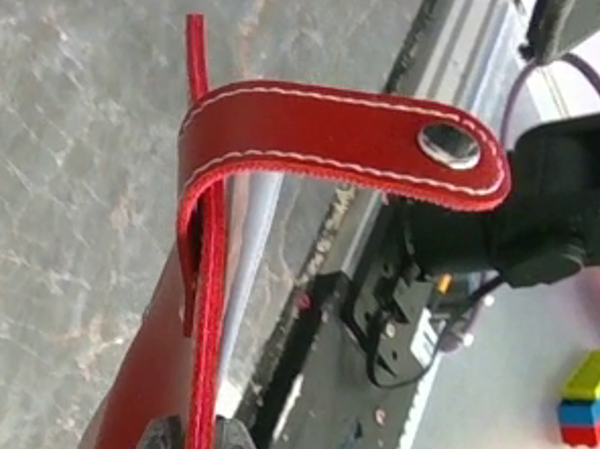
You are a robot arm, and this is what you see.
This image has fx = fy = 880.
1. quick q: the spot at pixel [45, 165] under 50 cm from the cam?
yes
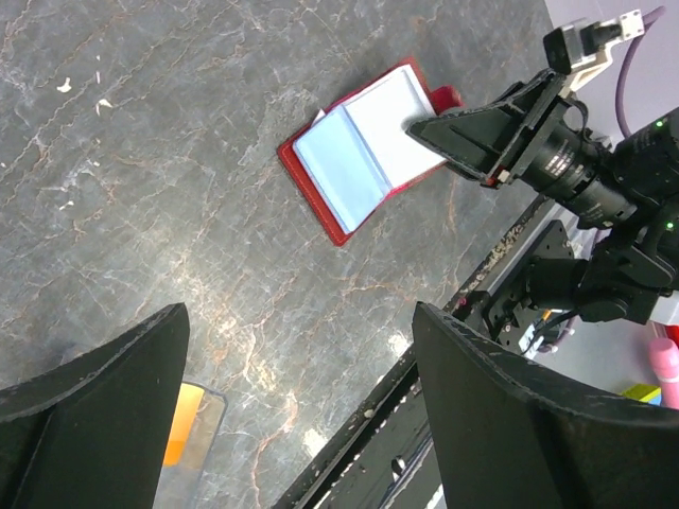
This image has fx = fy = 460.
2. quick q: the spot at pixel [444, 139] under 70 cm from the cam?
yes
